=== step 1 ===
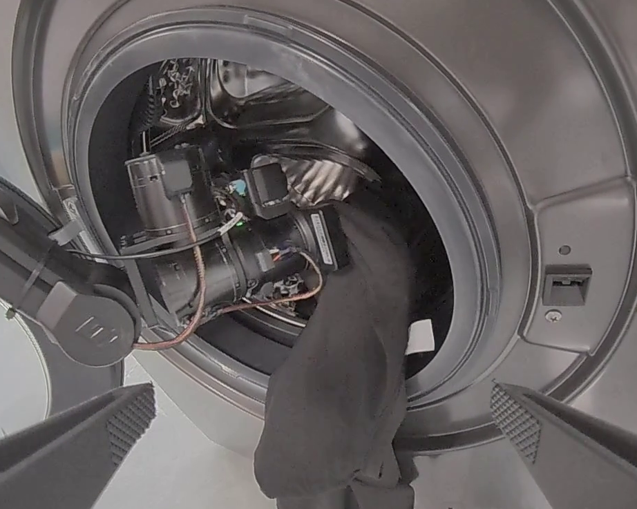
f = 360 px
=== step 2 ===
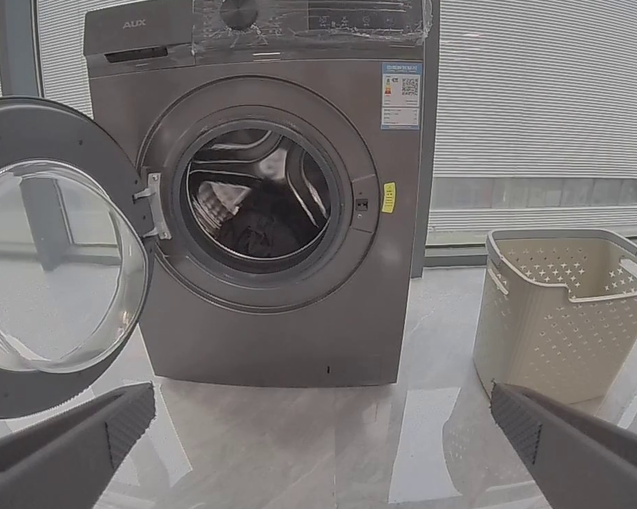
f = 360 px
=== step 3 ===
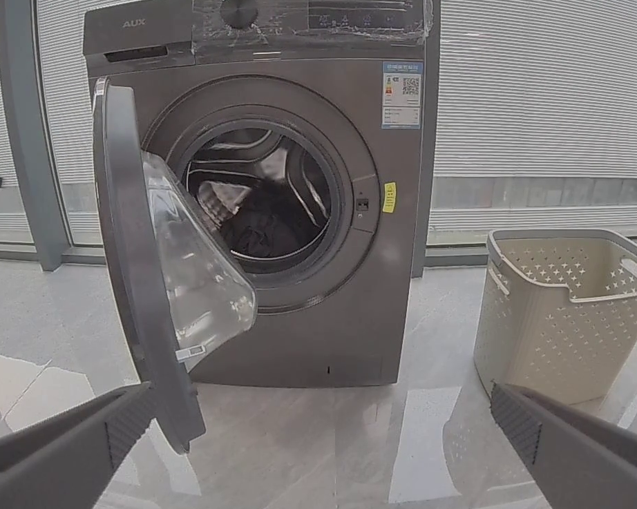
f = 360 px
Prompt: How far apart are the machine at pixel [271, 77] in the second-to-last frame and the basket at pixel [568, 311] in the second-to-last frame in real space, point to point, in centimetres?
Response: About 67.6 centimeters

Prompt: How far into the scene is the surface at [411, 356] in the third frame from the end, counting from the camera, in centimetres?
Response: About 25.2 centimeters

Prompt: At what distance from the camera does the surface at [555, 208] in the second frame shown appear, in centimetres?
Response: About 128.7 centimeters

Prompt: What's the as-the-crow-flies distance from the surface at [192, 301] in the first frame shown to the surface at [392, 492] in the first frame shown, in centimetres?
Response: About 23.7 centimeters

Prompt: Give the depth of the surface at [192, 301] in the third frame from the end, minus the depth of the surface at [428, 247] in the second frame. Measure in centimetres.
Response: -111.5 centimeters

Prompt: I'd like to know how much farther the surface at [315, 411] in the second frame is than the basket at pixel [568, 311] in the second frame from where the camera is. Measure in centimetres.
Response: About 18.8 centimeters

